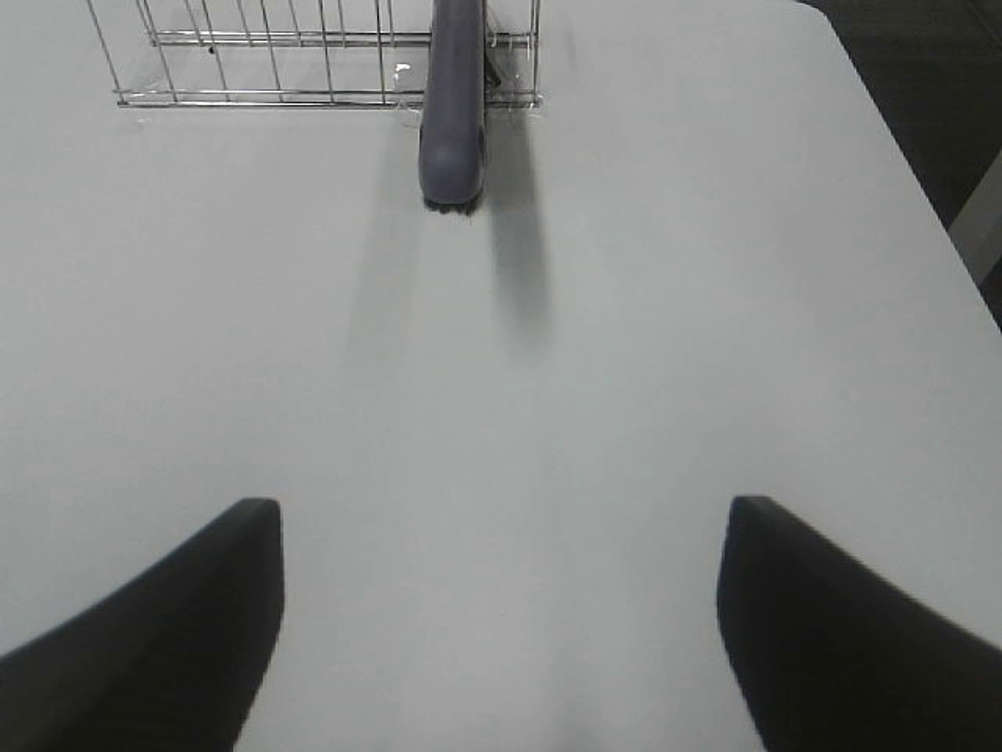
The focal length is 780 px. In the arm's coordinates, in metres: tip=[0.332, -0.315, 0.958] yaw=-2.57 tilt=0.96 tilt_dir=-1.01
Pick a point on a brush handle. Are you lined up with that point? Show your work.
Brush handle: at (461, 46)
Spot straight below the gripper: (473, 750)
Offset right in the image ~ -0.013 m
Offset up in the image ~ 0.347 m
Image right, in the arm's axes = (cos(yaw), sin(yaw)) = (cos(-2.57), sin(-2.57)) = (-0.841, -0.541)
Image up, in the arm's axes = (-sin(yaw), cos(yaw)) = (0.541, -0.841)
Move = offset right * image right + offset up * image up = -0.013 * (-0.841, -0.541) + 0.347 * (0.541, -0.841) = (0.199, -0.285) m
Target = tip + move = (0.332, -0.315) + (0.199, -0.285) = (0.531, -0.600) m
Length of the move = sqrt(0.199**2 + (-0.285)**2) = 0.348 m
Lined up (within 0.02 m)? 0.348 >= 0.02, so no
